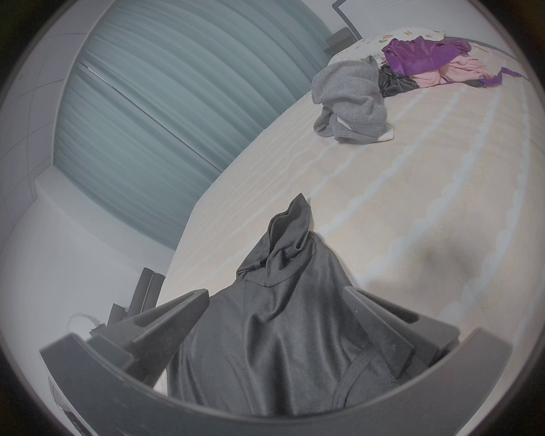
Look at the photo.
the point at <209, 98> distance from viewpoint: 0.968 meters
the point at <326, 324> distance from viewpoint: 0.119 meters
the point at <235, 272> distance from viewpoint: 0.269 meters
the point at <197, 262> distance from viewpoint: 0.440 meters
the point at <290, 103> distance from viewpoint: 1.083 meters
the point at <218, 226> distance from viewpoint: 0.474 meters
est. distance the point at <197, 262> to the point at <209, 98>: 1.297 meters
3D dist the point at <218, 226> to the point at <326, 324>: 0.431 meters
